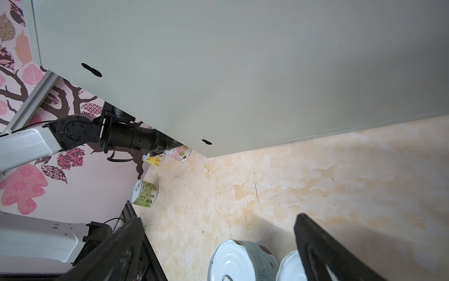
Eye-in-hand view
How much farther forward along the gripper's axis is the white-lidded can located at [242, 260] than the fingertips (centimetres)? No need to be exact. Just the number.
4
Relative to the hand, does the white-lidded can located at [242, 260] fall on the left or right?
right
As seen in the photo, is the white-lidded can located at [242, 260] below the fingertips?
yes
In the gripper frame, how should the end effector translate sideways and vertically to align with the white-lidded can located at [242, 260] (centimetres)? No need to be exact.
3 right, then 12 down
